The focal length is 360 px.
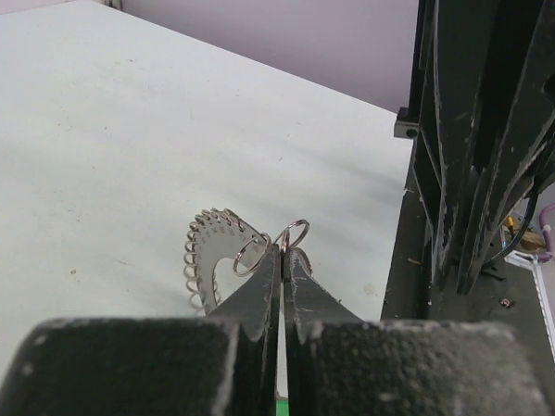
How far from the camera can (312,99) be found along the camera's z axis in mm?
619

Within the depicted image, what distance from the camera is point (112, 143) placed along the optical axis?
0.424 meters

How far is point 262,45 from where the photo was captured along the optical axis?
744 millimetres

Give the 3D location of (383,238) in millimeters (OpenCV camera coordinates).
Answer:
(119, 35, 406)

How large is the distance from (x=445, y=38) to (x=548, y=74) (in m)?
0.036

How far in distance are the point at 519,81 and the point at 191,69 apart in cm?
56.4

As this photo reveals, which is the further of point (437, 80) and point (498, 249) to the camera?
point (498, 249)

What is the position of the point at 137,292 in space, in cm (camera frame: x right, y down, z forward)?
(-11.3, 6.8, 29.3)

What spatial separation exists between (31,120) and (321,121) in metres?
0.383

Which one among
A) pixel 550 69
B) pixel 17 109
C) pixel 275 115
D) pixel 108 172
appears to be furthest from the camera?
pixel 275 115

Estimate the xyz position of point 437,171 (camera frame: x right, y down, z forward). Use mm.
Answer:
(68, -15, 151)

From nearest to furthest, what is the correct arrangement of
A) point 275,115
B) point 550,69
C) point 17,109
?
point 550,69 < point 17,109 < point 275,115

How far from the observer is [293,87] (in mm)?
637

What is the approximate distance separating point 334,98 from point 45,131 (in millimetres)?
442

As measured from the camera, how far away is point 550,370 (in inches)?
12.28

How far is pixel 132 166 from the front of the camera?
1.317 ft

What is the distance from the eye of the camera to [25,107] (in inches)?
17.22

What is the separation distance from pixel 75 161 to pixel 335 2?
523 millimetres

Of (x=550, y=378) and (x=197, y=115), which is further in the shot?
(x=197, y=115)

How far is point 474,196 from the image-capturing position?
5.41 inches

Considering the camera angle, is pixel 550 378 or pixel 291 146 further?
pixel 291 146

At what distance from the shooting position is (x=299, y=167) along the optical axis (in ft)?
1.529

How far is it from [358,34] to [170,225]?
52.6cm
